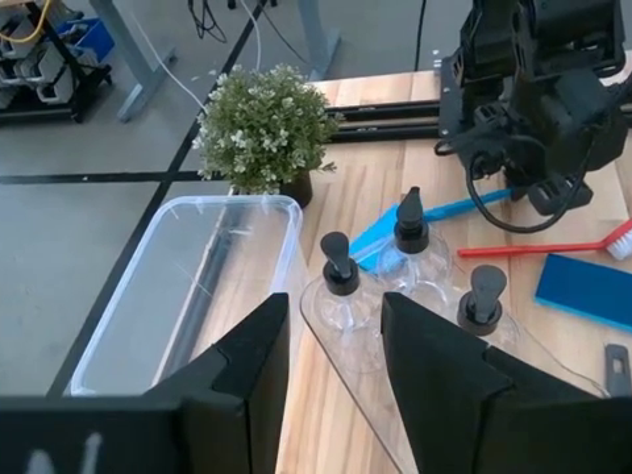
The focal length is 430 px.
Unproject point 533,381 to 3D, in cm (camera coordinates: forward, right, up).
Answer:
(6.4, 3.2, -2.1)

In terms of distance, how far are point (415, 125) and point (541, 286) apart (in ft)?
1.086

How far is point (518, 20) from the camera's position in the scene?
39.0 cm

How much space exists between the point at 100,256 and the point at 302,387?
178.7 centimetres

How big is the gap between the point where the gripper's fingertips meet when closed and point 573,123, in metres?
0.355

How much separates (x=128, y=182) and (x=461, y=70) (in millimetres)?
2069

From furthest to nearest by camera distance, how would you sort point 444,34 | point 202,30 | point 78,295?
point 202,30 > point 444,34 > point 78,295

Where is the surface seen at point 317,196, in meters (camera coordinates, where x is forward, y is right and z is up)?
(0.676, 0.002, 0.063)

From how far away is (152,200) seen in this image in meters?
2.127

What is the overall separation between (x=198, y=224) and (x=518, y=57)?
397 millimetres

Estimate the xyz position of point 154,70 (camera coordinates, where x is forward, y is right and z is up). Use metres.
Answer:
(2.867, -1.103, 1.137)

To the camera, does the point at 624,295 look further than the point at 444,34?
No

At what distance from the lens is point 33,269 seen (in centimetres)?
201.9

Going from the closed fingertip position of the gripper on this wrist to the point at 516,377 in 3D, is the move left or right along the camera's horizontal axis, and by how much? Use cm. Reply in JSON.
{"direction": "right", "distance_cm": 2.4}

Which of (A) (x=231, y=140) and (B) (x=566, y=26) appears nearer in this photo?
(B) (x=566, y=26)

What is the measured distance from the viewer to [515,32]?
400 millimetres

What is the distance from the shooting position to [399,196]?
2.096ft

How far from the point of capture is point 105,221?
2111mm

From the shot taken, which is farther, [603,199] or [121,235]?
[121,235]

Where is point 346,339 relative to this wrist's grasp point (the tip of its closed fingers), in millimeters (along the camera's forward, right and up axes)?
(309, 24, -80)

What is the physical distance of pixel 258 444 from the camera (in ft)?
0.223

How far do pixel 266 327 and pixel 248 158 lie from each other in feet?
1.507

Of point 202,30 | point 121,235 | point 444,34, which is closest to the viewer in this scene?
point 121,235

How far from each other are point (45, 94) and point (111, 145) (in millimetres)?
665

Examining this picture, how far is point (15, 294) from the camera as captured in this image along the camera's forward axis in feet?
6.383

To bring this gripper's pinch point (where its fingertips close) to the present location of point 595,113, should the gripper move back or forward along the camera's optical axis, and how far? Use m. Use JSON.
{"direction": "forward", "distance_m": 0.248}

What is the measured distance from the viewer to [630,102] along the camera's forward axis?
2.064 ft
